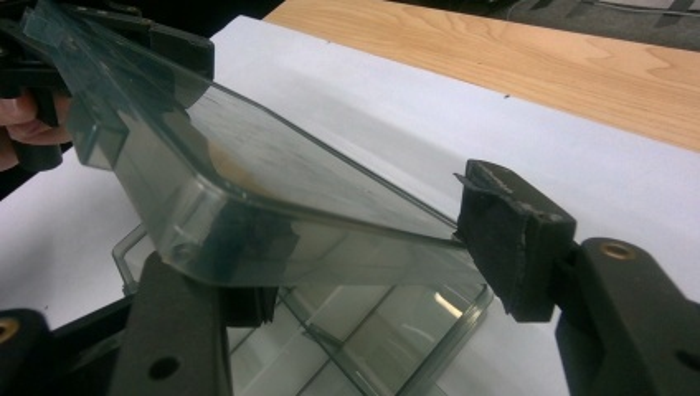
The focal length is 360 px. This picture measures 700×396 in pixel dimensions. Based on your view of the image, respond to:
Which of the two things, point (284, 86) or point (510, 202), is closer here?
point (510, 202)

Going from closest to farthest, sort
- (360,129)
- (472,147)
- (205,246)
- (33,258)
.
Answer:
(205,246) → (472,147) → (360,129) → (33,258)

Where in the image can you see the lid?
(273, 190)

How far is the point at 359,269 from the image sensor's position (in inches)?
3.35

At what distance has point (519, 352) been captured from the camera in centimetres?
16.1

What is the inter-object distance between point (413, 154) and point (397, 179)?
23 mm

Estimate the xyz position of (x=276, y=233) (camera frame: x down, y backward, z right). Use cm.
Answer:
(0.6, -6.5, -1.3)

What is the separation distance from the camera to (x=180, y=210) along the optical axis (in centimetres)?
6.1

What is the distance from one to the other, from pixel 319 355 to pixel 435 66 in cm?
26.0

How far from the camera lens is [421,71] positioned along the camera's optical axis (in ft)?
0.961

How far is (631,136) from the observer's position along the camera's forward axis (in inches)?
7.81

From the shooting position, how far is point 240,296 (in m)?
0.072

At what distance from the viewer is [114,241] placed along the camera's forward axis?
306 millimetres

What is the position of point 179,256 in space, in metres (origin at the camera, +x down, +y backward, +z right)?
(0.010, -0.062, -0.030)

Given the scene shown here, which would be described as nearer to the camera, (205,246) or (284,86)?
(205,246)

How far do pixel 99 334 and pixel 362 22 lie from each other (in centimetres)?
41.5

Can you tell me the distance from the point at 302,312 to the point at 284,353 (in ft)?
0.063

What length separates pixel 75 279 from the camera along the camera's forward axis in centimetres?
29.6
